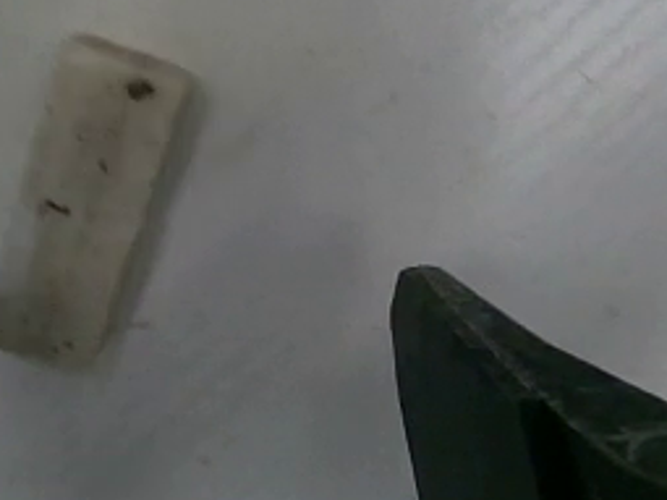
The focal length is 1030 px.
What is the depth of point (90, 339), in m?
0.171
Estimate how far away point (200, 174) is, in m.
0.170
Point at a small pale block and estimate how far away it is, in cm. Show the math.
Position in the image: (90, 202)
Opposite edges: (22, 185), (150, 222)
Size in pixels = √((150 - 22)² + (222 - 185)²) = 133 px
Actual size ≈ 2.1 cm
Depth = focal length × actual size / size in pixels = 1030 × 2.1 / 133 = 16.3 cm
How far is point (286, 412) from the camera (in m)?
0.182
